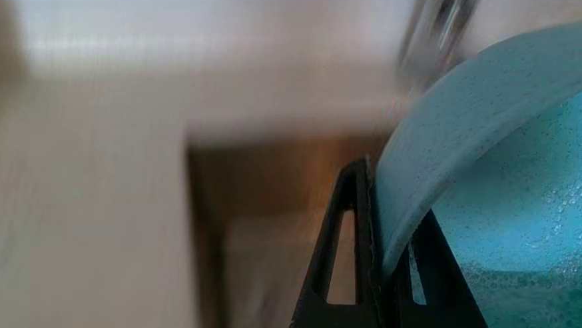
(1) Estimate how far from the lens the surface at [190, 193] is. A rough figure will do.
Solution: Somewhere near 40 cm.
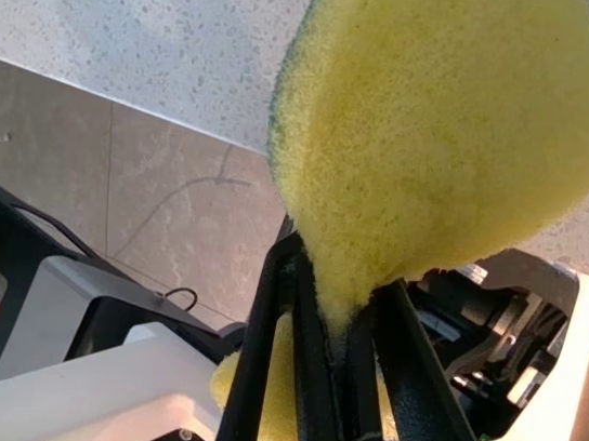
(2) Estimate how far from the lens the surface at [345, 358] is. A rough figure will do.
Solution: Somewhere near 10 cm.
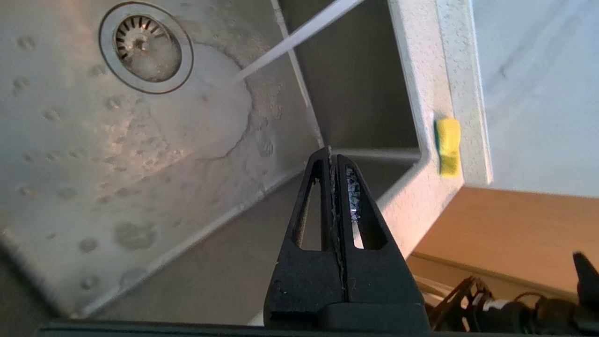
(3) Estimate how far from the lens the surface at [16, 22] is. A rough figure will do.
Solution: Somewhere near 34 cm.
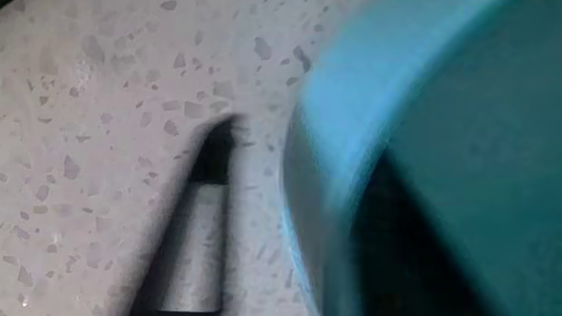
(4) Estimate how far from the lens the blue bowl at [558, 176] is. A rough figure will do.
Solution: Somewhere near 16 cm.
